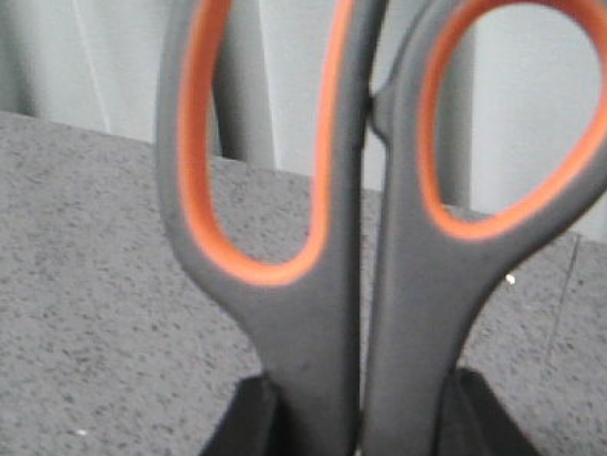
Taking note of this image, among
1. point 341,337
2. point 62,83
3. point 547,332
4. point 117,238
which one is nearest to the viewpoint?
point 341,337

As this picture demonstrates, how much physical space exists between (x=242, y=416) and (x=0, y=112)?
466 mm

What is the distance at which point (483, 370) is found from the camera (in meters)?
0.303

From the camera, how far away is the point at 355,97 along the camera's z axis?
0.112 metres

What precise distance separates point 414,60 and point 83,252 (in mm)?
299

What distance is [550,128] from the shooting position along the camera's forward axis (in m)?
0.364

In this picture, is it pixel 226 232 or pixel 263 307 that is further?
pixel 226 232

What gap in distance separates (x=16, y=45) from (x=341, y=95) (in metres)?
0.470

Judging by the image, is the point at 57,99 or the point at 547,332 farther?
the point at 57,99

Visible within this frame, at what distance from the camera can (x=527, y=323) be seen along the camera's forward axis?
0.326 m

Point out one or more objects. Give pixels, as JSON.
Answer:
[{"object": "scissors", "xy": [374, 290]}]

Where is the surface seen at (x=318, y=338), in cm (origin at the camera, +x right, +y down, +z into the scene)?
(0.2, 1.6, 11.1)

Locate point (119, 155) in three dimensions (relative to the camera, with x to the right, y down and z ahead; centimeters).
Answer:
(-11.0, -4.3, 46.1)

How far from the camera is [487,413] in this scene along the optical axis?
0.314ft

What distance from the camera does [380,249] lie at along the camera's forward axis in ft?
0.375

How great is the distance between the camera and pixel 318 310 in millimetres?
111

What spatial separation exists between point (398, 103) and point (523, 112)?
10.87 inches

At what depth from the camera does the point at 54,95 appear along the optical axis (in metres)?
0.535
